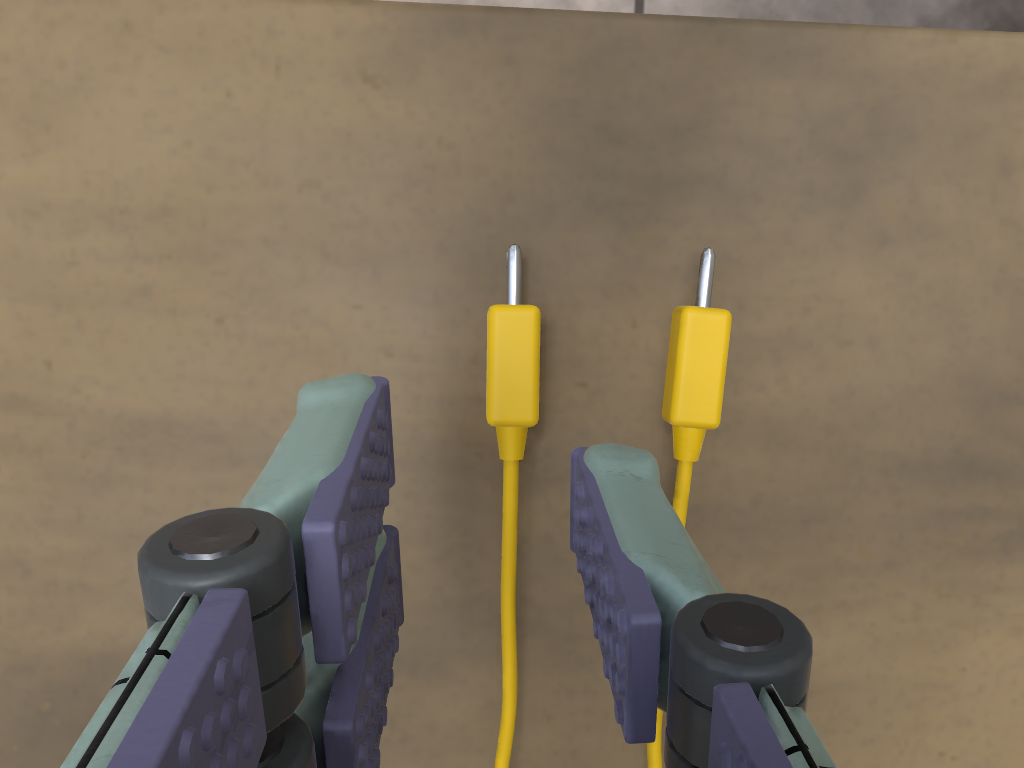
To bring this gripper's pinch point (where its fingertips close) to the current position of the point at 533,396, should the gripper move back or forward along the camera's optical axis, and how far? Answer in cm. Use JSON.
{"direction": "forward", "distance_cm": 7.4}

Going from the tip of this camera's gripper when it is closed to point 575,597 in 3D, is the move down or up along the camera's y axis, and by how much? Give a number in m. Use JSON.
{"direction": "down", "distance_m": 0.028}

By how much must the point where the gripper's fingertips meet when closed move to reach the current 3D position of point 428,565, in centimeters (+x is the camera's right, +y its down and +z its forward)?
(-1.6, 1.9, 8.8)

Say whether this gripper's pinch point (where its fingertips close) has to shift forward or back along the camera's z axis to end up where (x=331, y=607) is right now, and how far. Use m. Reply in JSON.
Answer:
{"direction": "back", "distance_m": 0.033}

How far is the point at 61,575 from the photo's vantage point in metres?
0.215

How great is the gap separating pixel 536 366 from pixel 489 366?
0.011 m

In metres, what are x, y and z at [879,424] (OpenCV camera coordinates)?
(0.090, 0.010, 0.220)

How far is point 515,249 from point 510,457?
4.8 cm

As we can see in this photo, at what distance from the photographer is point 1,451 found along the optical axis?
21.2 centimetres

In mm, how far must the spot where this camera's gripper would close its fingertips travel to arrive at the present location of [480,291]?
95

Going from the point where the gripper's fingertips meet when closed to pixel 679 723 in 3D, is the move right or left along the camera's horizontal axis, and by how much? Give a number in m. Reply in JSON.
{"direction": "right", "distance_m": 0.022}

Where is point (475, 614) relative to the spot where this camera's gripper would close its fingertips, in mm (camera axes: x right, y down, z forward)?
(-5, 32, 90)

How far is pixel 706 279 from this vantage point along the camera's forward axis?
0.207 metres

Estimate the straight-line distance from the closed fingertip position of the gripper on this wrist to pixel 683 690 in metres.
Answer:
0.042

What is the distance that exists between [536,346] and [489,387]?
0.56 inches

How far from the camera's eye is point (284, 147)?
8.21 inches

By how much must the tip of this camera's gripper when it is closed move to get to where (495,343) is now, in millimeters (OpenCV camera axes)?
(0, -34, 72)

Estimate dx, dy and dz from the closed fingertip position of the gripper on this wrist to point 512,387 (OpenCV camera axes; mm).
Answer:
(4, -24, 73)

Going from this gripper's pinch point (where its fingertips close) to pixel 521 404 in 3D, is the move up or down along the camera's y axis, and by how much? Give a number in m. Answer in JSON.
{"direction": "up", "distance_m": 0.020}

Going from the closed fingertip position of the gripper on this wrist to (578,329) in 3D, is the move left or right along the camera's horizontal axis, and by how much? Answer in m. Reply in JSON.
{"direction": "right", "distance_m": 0.020}
